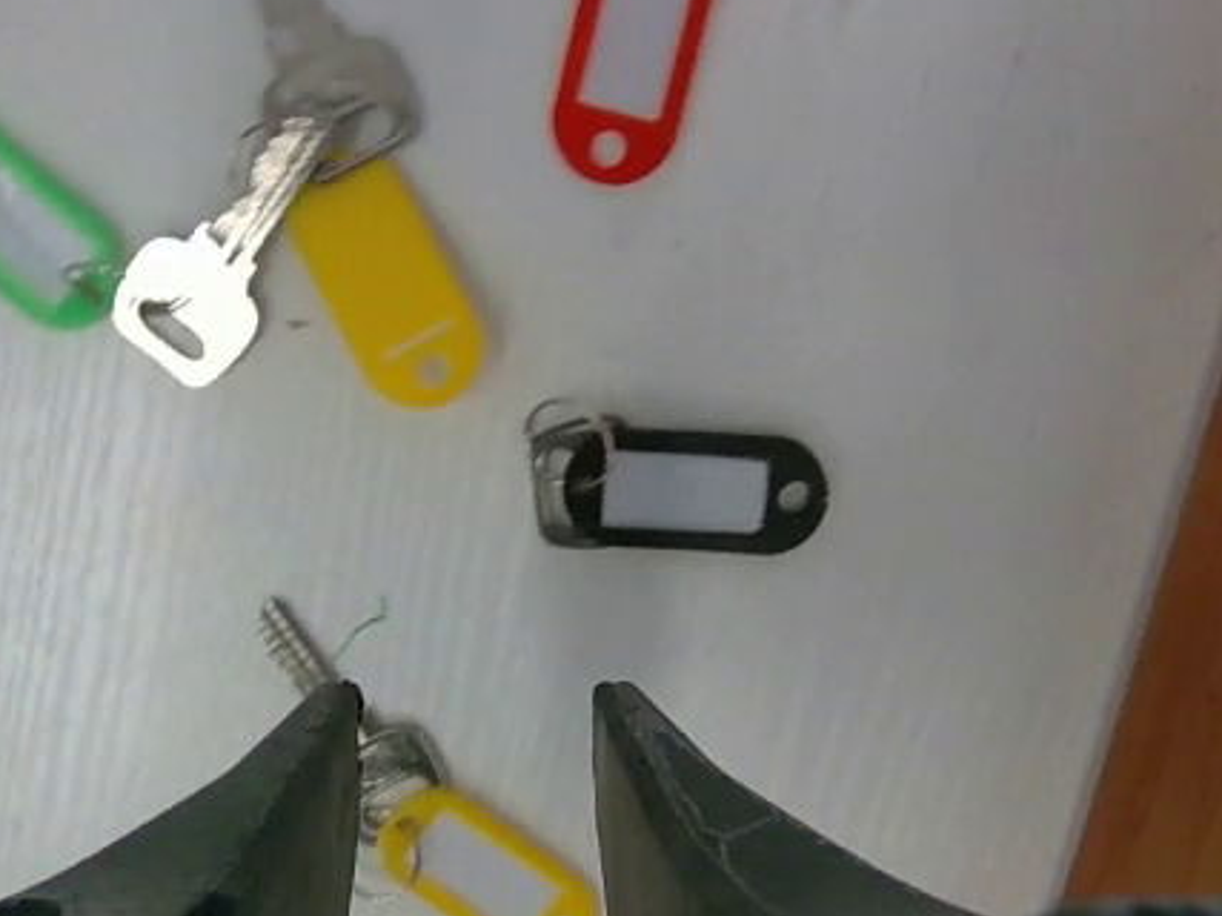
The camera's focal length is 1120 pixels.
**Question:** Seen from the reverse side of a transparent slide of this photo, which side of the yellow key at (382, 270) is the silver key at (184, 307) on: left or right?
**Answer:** right

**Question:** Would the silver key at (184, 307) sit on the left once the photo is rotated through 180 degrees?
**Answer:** no

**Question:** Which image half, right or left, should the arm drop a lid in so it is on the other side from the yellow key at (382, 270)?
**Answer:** right

